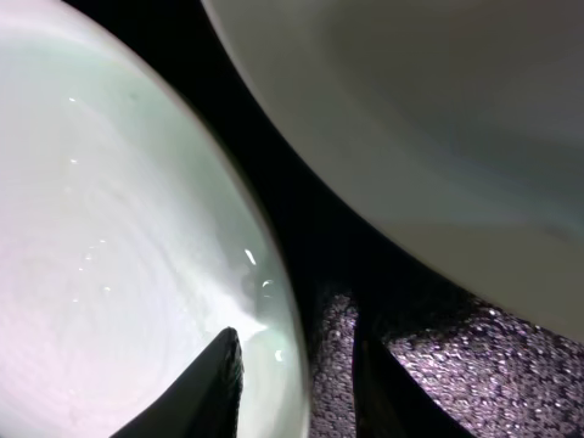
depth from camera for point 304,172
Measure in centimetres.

9.4 cm

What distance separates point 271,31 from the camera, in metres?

0.077 m

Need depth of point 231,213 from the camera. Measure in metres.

0.098 m

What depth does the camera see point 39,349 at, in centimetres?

13.8 cm

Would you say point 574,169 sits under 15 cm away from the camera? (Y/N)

Y

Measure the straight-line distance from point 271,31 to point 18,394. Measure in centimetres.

16.3 cm

